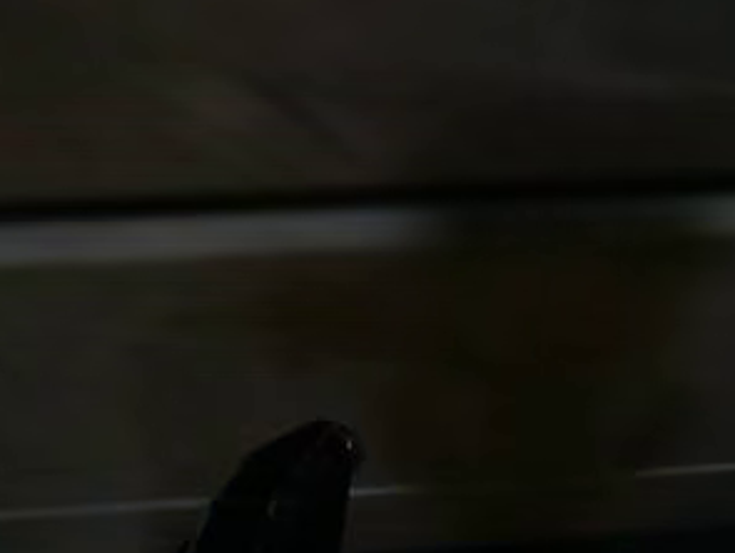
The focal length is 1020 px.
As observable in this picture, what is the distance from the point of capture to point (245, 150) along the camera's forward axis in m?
0.149

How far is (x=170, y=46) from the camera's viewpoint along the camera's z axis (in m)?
0.127

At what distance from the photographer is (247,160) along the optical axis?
0.151 m

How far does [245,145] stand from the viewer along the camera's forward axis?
14.7 cm

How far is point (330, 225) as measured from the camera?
16.7 cm
